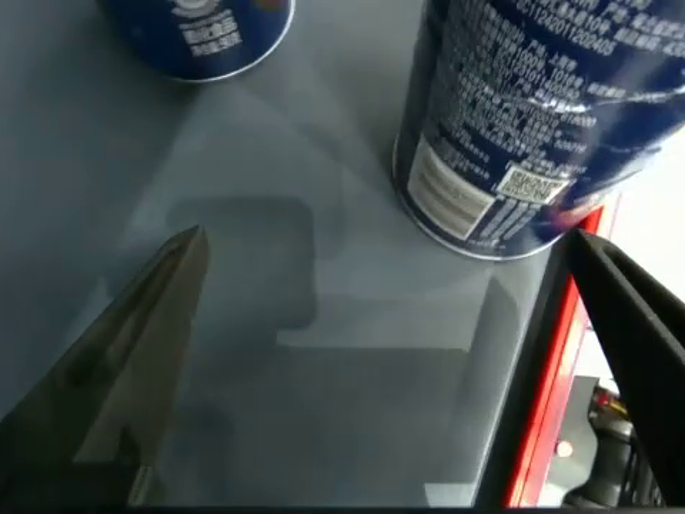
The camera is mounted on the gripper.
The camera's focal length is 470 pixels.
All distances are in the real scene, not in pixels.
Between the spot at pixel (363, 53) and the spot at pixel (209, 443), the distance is 145mm.
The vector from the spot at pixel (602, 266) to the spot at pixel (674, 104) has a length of 46mm.
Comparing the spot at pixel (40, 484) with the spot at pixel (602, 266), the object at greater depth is the spot at pixel (602, 266).
